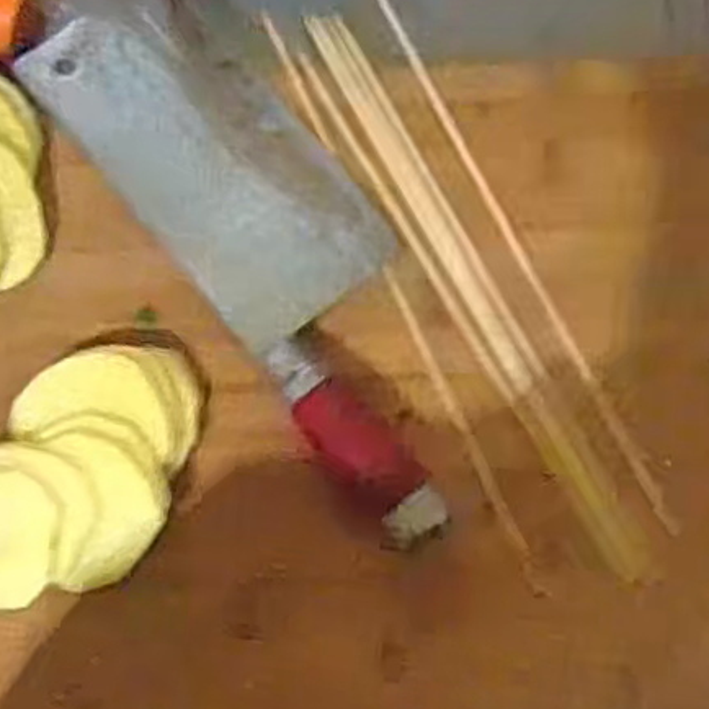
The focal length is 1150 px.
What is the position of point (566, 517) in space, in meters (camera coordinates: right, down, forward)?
(0.095, 0.074, 0.534)

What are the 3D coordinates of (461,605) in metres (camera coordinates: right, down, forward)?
(0.048, 0.113, 0.528)

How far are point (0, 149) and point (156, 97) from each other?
0.081m

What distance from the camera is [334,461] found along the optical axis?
1.692ft

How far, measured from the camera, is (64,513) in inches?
19.50

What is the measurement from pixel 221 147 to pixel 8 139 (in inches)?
4.03

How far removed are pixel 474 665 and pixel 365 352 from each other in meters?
0.149

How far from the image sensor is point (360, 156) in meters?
0.560

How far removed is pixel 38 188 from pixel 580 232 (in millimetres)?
261

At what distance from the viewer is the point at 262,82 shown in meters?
0.565

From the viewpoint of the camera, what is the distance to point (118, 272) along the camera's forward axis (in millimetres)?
543

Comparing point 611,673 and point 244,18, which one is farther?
point 244,18

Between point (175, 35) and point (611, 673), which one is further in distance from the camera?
point (175, 35)

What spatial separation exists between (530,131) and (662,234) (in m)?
0.080

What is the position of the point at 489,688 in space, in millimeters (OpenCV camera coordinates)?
(59, 149, 522)

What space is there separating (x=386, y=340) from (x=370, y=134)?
0.103 m

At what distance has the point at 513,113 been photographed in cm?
57.1

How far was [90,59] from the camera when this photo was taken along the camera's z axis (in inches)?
22.36

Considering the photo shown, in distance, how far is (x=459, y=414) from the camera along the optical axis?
0.540 metres

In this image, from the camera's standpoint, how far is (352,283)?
0.547m

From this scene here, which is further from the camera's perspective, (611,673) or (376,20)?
(376,20)
